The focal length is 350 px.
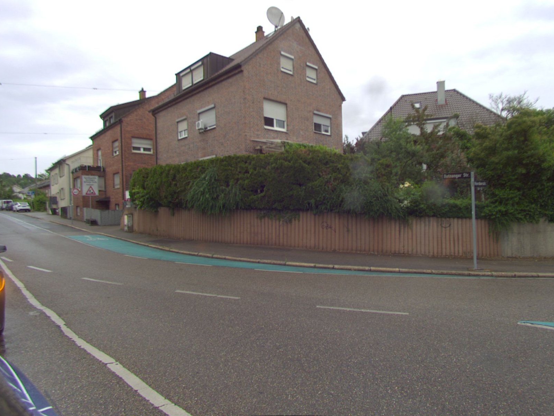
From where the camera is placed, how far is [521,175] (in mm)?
13444

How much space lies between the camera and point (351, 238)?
14293 millimetres

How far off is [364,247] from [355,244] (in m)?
0.38

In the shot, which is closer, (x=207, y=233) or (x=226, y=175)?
(x=226, y=175)

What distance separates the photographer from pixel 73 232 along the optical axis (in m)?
25.0

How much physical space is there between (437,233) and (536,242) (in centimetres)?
445

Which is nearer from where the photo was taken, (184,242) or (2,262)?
(2,262)

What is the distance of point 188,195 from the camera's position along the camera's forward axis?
1682cm

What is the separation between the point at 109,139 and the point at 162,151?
11.0 metres

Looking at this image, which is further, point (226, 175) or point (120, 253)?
point (226, 175)

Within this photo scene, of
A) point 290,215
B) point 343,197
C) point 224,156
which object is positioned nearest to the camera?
point 343,197

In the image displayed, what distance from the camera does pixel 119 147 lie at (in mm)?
30662

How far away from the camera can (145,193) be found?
19.3m

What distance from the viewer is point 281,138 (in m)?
19.8

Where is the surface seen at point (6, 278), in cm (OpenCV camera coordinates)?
(-696, 177, 918)

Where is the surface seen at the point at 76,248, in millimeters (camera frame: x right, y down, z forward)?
(-8826, 1738, 15581)

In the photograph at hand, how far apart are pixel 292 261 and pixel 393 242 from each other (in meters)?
4.83

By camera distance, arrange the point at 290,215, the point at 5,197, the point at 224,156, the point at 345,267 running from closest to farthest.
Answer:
the point at 345,267 < the point at 290,215 < the point at 224,156 < the point at 5,197

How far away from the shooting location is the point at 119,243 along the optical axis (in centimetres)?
1796

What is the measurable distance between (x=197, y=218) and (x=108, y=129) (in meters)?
20.5

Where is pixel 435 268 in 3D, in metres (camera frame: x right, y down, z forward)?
(4.77, 1.78, 10.23)

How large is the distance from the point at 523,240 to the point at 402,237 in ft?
16.8

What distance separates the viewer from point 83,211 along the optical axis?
32719 millimetres
